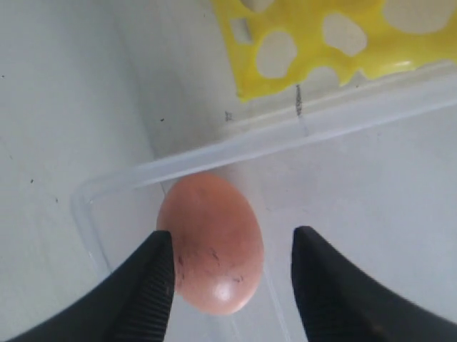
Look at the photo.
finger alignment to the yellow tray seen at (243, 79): Right by 1 cm / up by 5 cm
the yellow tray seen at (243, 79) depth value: 14 cm
